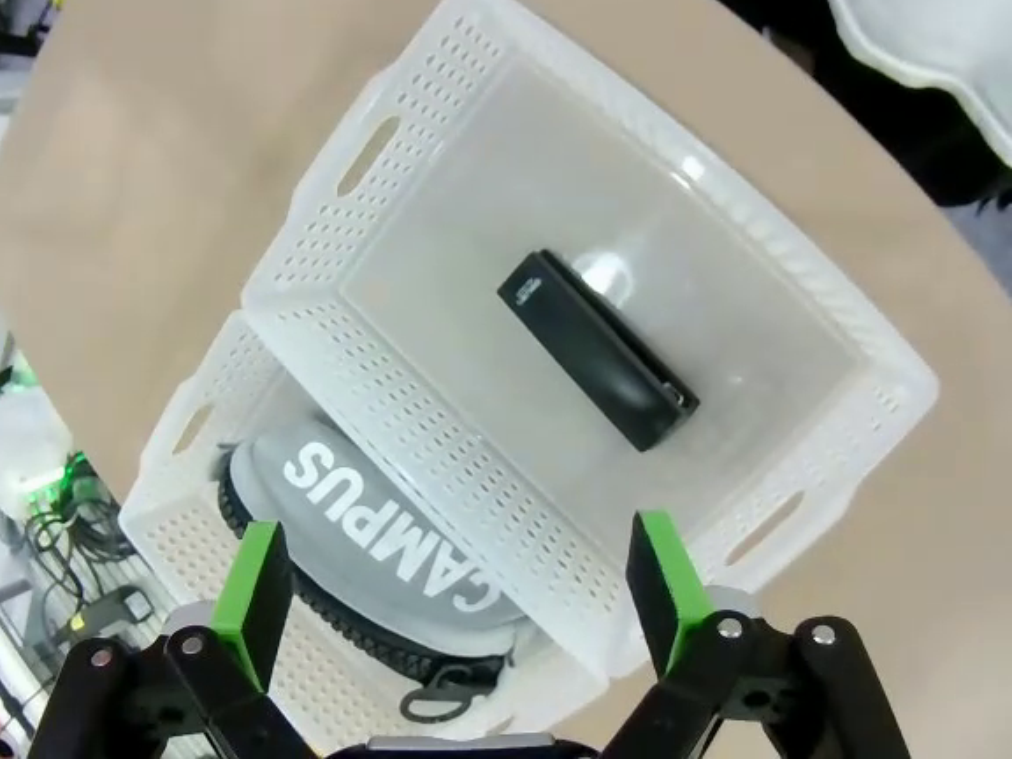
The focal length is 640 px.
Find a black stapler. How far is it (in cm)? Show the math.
Pixel: (599, 350)
Edges: (517, 267), (674, 431)
Apparent span = sqrt((674 - 517)^2 + (431 - 267)^2) = 227 px
Physical span ≈ 10.9 cm
Distance = focal length * physical span / apparent span = 640 * 10.9 / 227 = 30.7 cm
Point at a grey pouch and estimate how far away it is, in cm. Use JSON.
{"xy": [380, 545], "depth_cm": 36.0}
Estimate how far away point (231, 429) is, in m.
0.437
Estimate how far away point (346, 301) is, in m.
0.397
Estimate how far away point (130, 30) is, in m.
0.445
